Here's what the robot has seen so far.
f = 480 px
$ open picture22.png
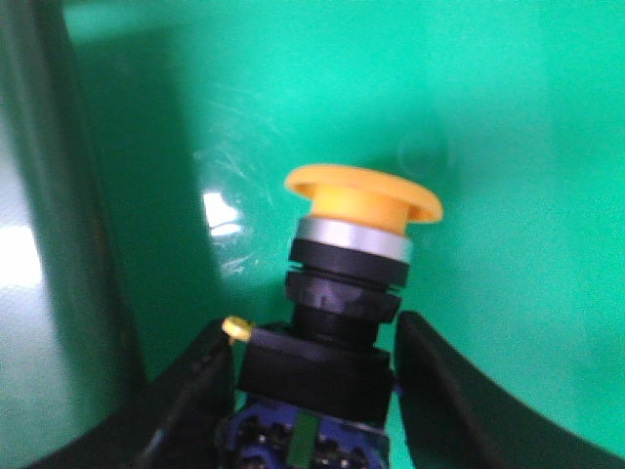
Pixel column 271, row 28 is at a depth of 6.1 inches.
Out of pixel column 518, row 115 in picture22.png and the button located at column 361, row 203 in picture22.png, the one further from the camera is pixel column 518, row 115 in picture22.png.
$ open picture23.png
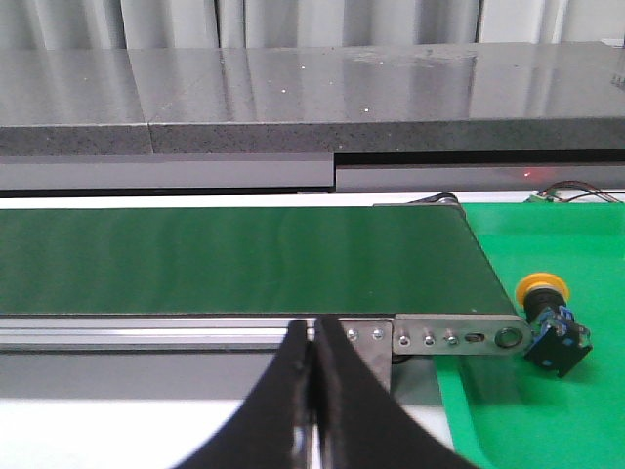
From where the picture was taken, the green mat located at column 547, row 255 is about 18.5 inches away.
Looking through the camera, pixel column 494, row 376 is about 13.2 inches away.
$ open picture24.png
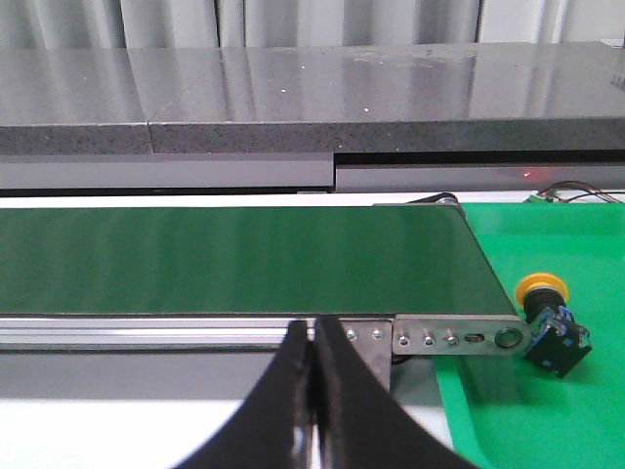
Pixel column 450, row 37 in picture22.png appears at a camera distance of 6.3 inches.
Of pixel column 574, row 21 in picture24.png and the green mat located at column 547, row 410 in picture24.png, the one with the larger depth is pixel column 574, row 21 in picture24.png.
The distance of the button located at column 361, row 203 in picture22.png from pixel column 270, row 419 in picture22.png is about 1.9 inches.
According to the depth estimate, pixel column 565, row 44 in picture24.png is 41.6 inches from the camera.
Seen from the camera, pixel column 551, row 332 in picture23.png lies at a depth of 12.5 inches.
